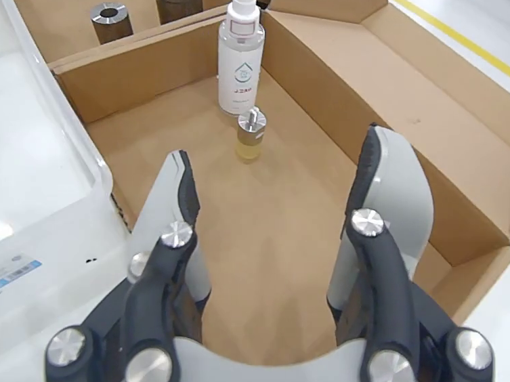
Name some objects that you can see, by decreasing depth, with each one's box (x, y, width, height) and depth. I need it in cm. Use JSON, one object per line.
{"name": "small metal cylinder", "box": [90, 2, 43, 43], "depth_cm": 33.0}
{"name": "small metal cylinder", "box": [236, 106, 31, 56], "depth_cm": 28.9}

